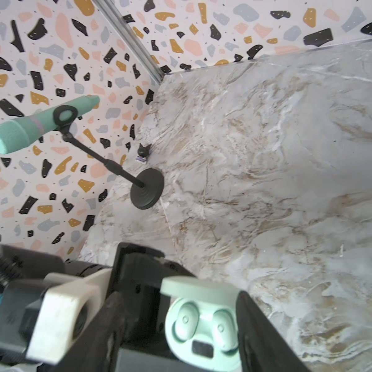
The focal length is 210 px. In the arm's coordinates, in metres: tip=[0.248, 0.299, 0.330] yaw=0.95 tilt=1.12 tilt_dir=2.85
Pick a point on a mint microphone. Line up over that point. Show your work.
Mint microphone: pixel (40, 126)
Where the gripper would land: (212, 306)
Error right in the picture ≈ -0.280 m
Error up in the picture ≈ 0.264 m
Picture right, in the arm's axes = (cos(yaw), sin(yaw)) = (cos(0.95), sin(0.95)) = (0.582, 0.813)
Picture up, in the arm's axes = (-sin(yaw), cos(yaw)) = (-0.813, 0.582)
Move = error right · picture right + error up · picture up = -0.280 · (0.582, 0.813) + 0.264 · (-0.813, 0.582) = (-0.378, -0.074) m
Target = tip + move = (0.248, 0.299) + (-0.378, -0.074) = (-0.130, 0.225) m
Length of the move = √((-0.378)² + (-0.074)²) = 0.385 m
Lined up already (within 0.02 m)? 0.385 ≥ 0.02, so no
